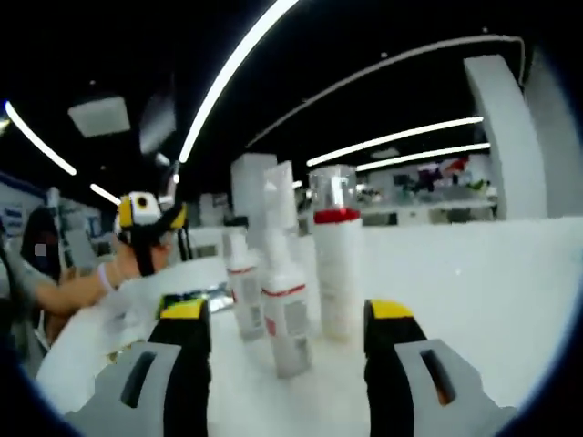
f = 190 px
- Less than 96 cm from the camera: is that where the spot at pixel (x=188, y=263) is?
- Yes
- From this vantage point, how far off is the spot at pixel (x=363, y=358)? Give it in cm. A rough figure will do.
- 13 cm or so.
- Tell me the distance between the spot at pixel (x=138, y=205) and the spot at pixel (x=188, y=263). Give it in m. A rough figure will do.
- Looks like 0.40 m.
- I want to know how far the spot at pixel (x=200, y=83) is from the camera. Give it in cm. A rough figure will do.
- The depth is 203 cm.
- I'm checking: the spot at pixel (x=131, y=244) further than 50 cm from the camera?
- No
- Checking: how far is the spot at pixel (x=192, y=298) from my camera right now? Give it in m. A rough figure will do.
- Roughly 0.31 m from the viewpoint.
